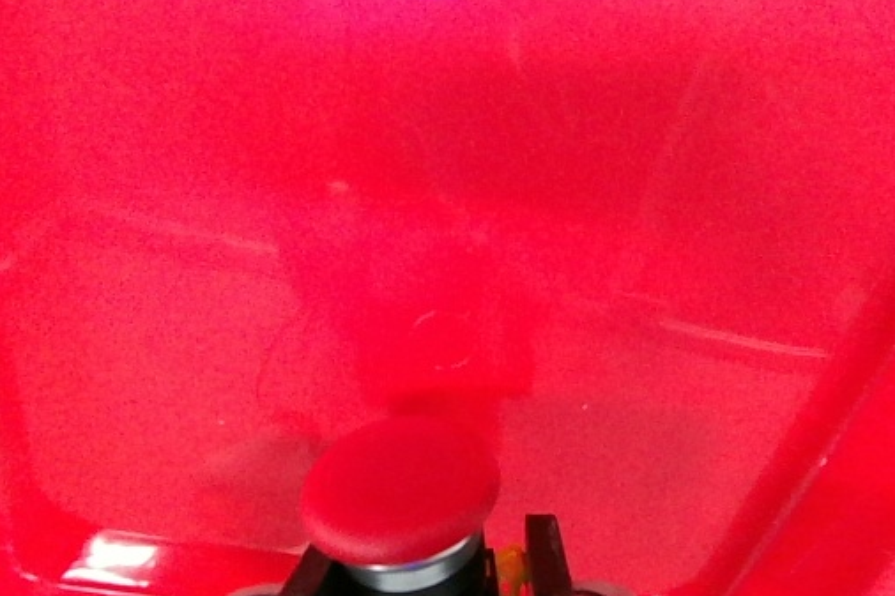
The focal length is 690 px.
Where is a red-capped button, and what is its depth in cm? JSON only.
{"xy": [405, 485], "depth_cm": 13.4}
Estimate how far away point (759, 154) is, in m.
0.139
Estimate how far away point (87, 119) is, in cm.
13.0
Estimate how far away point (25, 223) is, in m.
0.141
